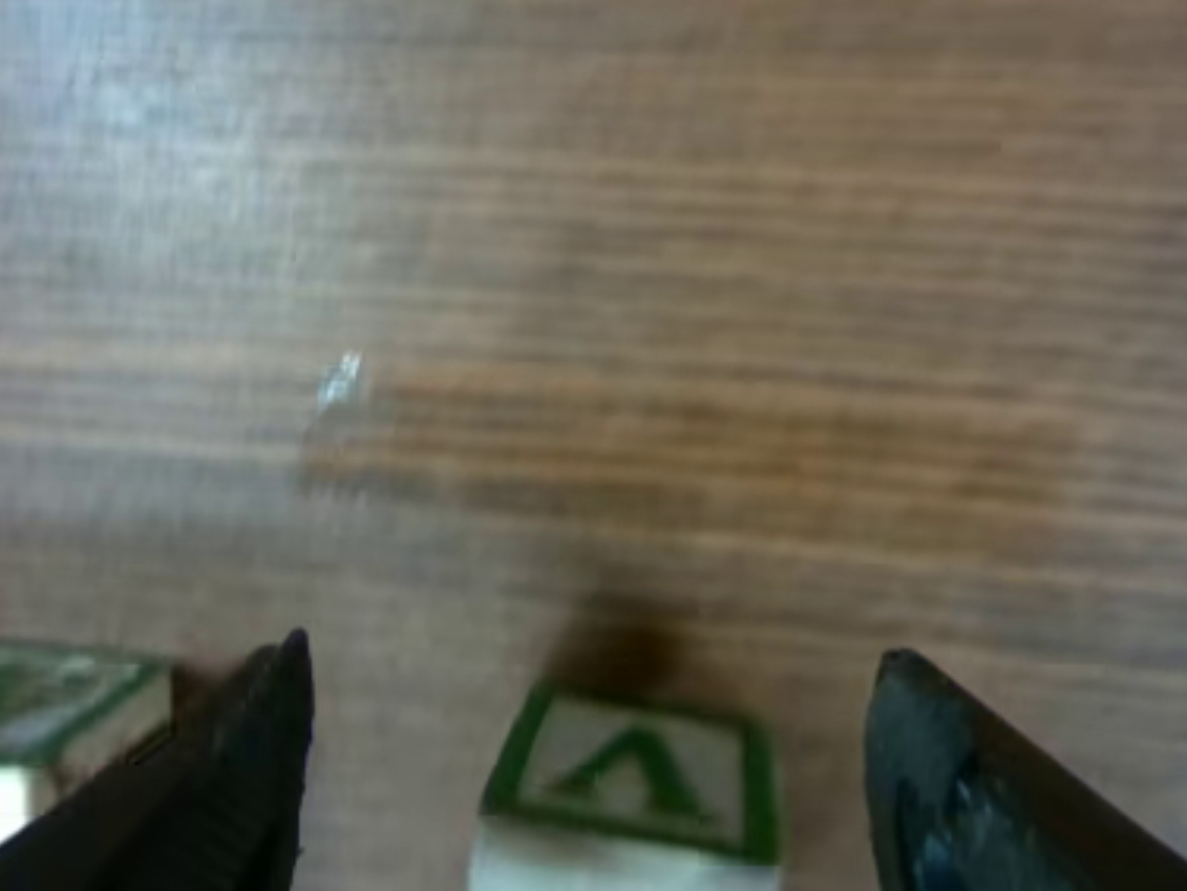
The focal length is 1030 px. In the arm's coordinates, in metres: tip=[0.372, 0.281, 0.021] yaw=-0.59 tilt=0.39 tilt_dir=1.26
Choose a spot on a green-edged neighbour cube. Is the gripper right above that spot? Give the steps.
Green-edged neighbour cube: at (631, 801)
Going straight down, the gripper lands at: (615, 596)
Error right in the image ≈ 0.004 m
Error up in the image ≈ -0.014 m
Image right, in the arm's axes = (cos(yaw), sin(yaw)) = (cos(-0.59), sin(-0.59)) = (0.831, -0.556)
Image up, in the arm's axes = (-sin(yaw), cos(yaw)) = (0.556, 0.831)
Move = error right × image right + error up × image up = 0.004 × (0.831, -0.556) + (-0.014) × (0.556, 0.831) = (-0.004, -0.014) m
Target = tip + move = (0.372, 0.281) + (-0.004, -0.014) = (0.368, 0.267) m
Distance to move = √((-0.004)² + (-0.014)²) = 0.015 m
Lined up (within 0.02 m)? 0.015 < 0.02, so yes
